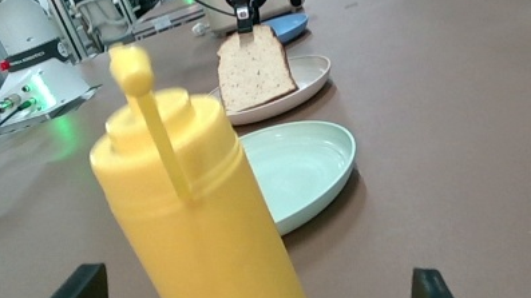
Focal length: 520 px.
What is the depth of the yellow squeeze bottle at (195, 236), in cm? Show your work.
Real size ≈ 5.9 cm
Edge pixels: (141, 262), (265, 205)
Apparent size = √((265 − 141)² + (262 − 205)²) = 136 px
Depth = focal length × real size ÷ apparent size = 520 × 5.9 ÷ 136 = 22.6 cm
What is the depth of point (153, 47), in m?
1.553
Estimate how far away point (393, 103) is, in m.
0.587
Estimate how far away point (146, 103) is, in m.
0.199
